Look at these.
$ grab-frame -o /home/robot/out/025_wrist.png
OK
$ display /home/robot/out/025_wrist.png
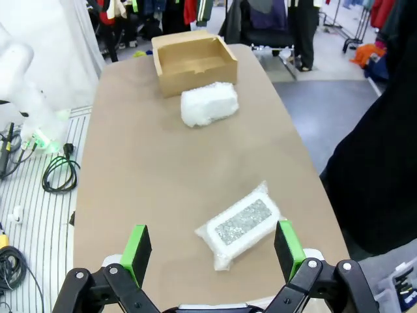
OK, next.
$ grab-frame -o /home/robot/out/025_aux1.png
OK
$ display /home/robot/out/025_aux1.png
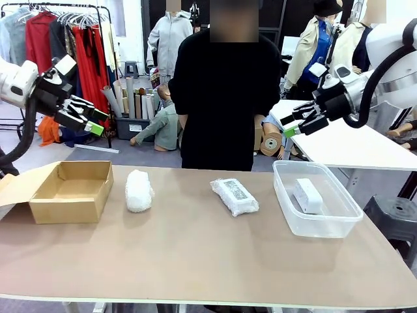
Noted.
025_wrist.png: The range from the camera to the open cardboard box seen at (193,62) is 0.817 metres.
